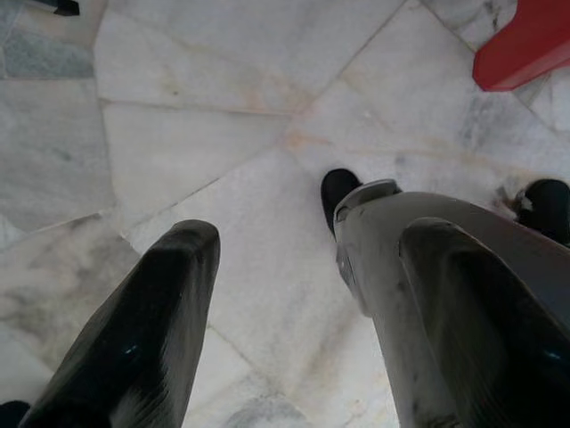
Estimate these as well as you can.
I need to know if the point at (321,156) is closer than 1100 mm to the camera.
Yes.
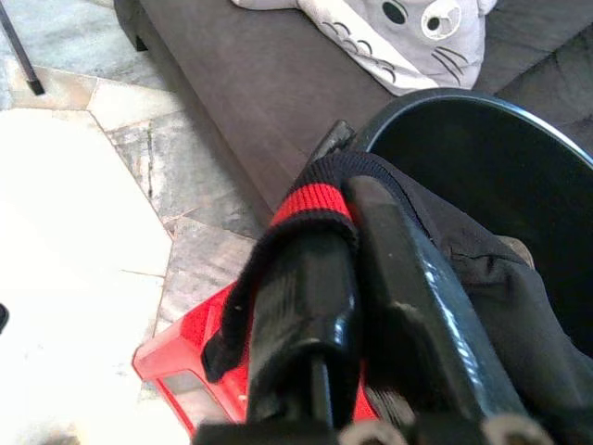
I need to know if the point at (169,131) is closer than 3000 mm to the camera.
Yes.
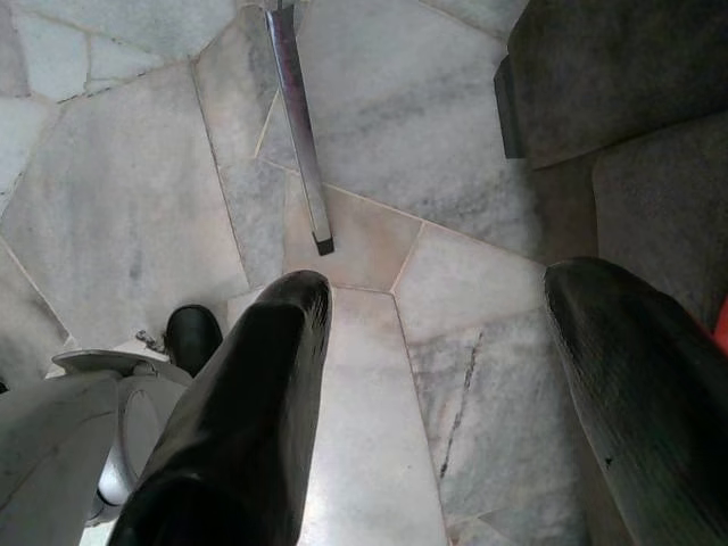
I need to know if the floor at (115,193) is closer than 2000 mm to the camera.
Yes.
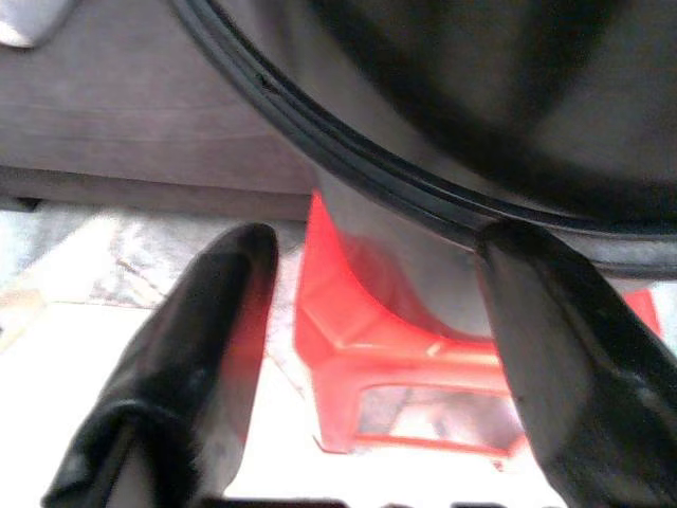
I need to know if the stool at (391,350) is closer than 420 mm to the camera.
Yes.
